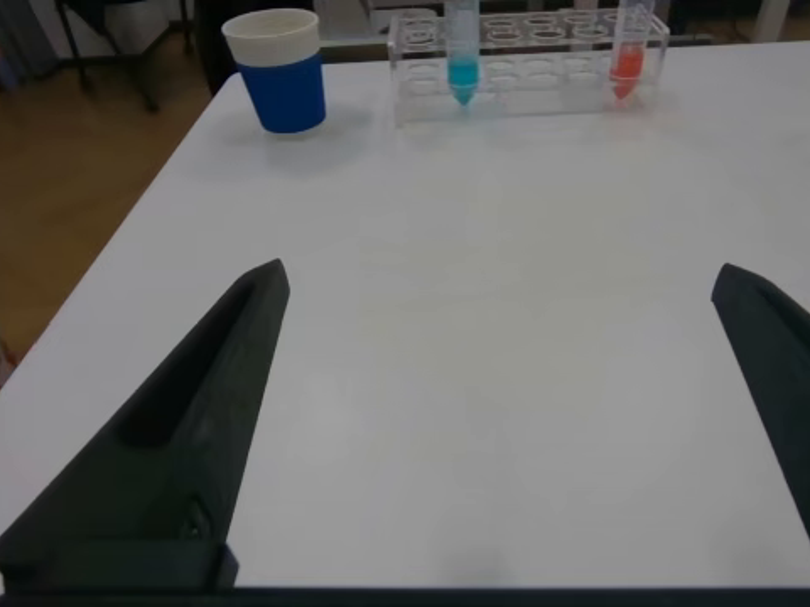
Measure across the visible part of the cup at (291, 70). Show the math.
True size ≈ 6.4 cm
Edge pixels: (242, 74), (321, 68)
Size in the image = √((321 − 242)² + (74 − 68)²) = 79 px
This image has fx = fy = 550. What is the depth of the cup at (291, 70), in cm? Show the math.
Depth = focal length × true size ÷ size in the image = 550 × 6.4 ÷ 79 = 44.6 cm
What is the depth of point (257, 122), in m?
0.514
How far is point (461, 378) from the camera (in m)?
0.287
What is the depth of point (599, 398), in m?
0.274
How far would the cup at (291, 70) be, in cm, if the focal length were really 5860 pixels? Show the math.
Depth = focal length × true size ÷ size in the image = 5860 × 6.4 ÷ 79 = 474.7 cm
